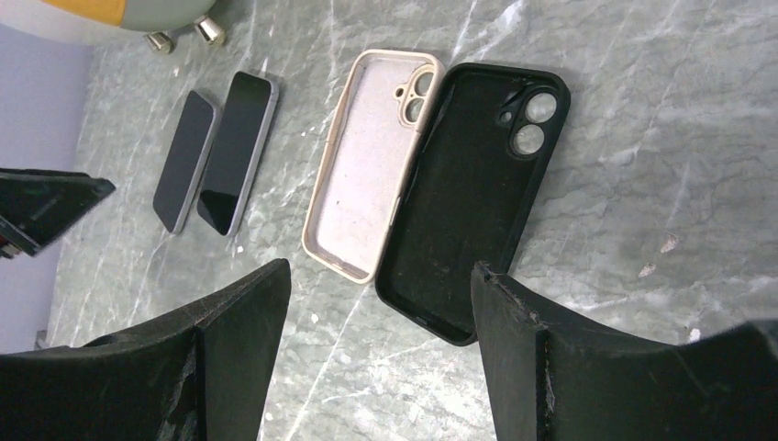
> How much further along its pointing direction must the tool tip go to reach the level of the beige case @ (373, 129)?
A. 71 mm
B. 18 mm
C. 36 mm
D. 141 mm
D
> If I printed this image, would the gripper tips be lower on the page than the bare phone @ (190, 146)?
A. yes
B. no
A
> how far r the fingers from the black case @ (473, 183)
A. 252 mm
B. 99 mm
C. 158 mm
B
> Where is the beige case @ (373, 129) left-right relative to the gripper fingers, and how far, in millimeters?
left by 10 mm
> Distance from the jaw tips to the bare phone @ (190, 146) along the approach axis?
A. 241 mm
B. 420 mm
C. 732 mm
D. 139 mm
A
